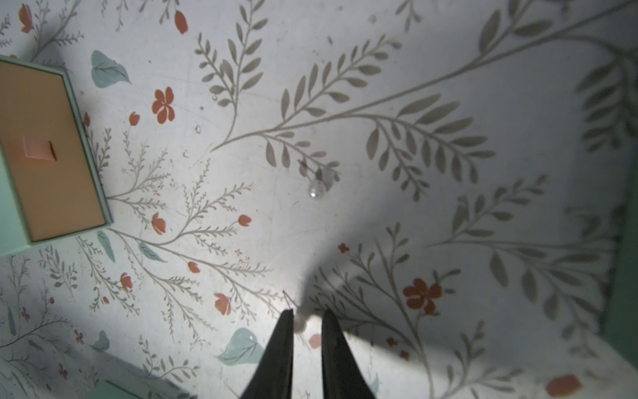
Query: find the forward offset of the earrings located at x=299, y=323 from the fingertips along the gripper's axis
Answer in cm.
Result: 0.6 cm
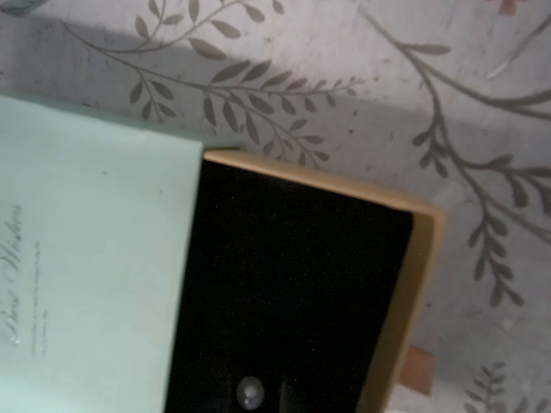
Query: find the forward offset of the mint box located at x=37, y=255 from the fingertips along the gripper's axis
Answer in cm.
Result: 1.4 cm
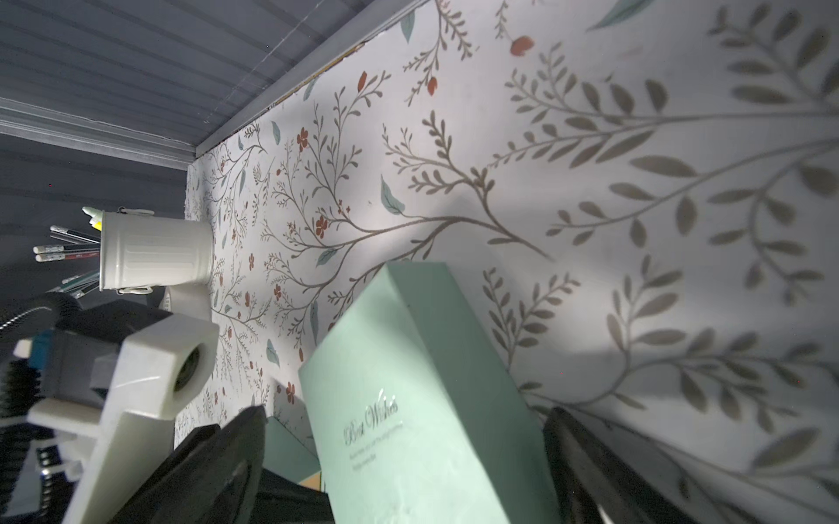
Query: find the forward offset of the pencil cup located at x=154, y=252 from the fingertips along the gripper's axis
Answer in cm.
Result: 27.4 cm
